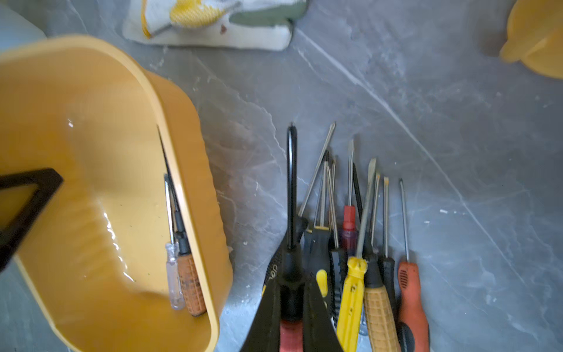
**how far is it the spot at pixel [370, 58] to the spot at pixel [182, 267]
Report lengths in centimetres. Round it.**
about 28 cm

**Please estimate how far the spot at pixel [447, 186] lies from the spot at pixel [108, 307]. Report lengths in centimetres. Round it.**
about 37 cm

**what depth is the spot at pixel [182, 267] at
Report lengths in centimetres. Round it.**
about 20 cm

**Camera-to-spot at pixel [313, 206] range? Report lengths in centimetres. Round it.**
about 21 cm

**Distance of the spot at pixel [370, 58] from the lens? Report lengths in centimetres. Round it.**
about 21 cm

